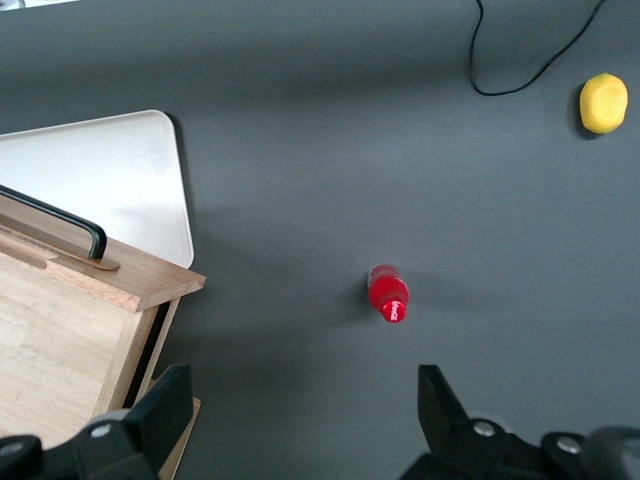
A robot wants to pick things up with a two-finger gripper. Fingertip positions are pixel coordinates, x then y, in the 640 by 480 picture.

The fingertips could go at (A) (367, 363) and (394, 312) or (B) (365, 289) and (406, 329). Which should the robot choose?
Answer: B

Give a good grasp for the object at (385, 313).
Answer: [[373, 327], [404, 277]]

